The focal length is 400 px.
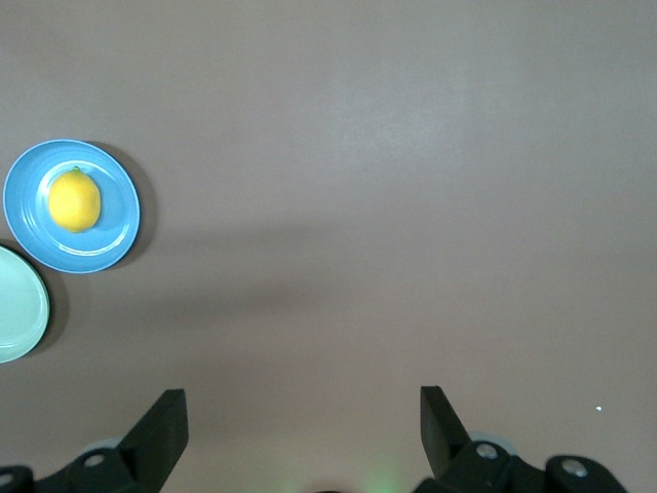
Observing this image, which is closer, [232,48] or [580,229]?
[232,48]

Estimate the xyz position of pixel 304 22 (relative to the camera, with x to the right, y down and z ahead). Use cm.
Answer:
(-3.8, -31.9, 55.7)

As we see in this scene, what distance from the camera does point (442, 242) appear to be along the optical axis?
24.35 inches

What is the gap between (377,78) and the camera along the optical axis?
22.50 inches

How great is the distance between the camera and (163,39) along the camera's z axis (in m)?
0.561

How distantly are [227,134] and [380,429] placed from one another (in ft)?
1.795

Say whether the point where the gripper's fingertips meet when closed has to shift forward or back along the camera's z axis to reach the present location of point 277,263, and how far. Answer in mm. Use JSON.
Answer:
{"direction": "forward", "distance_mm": 461}

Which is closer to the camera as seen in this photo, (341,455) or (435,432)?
(435,432)

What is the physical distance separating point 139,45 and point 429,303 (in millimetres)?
580

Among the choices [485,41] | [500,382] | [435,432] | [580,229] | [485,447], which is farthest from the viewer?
[500,382]

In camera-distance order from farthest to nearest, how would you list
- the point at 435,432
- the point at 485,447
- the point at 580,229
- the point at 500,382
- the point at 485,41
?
the point at 500,382
the point at 580,229
the point at 485,41
the point at 435,432
the point at 485,447

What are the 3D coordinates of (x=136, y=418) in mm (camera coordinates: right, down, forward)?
(-336, 294, 679)

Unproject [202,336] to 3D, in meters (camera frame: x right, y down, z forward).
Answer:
(-0.210, 0.144, 0.649)

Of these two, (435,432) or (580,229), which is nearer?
(435,432)

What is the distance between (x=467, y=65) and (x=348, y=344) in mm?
461

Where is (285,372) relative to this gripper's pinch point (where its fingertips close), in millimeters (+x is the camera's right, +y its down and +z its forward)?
(-64, 147, 498)

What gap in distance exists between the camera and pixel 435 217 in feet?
2.004

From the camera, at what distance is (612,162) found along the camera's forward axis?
594mm

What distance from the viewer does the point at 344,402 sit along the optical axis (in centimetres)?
67.3

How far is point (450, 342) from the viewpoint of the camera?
0.651 metres

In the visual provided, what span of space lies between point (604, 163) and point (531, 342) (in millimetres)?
300

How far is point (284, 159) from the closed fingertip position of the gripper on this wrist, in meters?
0.474

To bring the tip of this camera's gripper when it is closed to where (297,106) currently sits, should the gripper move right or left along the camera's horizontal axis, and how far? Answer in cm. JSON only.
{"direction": "left", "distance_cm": 3.9}

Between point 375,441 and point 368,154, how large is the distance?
1.591 feet

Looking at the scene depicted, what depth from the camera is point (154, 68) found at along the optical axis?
569 mm

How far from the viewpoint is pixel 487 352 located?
0.655 metres

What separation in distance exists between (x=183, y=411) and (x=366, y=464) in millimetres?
649
